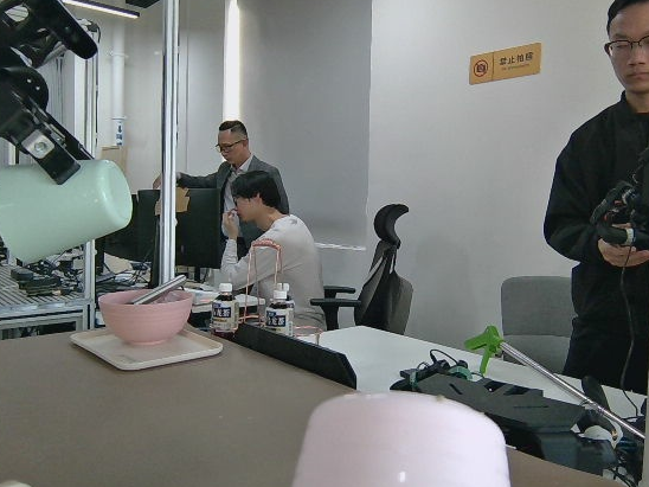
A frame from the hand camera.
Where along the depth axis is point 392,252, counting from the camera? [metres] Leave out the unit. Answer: 2.723
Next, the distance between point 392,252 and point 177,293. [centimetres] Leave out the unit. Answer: 158.7
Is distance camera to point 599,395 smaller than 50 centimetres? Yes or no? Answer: No
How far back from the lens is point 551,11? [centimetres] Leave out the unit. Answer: 260.7
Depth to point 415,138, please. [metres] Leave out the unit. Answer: 3.232
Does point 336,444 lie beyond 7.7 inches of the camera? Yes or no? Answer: No
